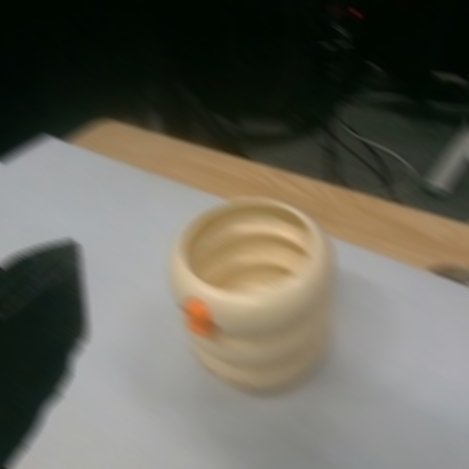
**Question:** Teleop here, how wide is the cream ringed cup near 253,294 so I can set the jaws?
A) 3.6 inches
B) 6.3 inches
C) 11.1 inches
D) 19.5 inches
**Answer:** A

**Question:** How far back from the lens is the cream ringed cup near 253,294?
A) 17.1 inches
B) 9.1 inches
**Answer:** B

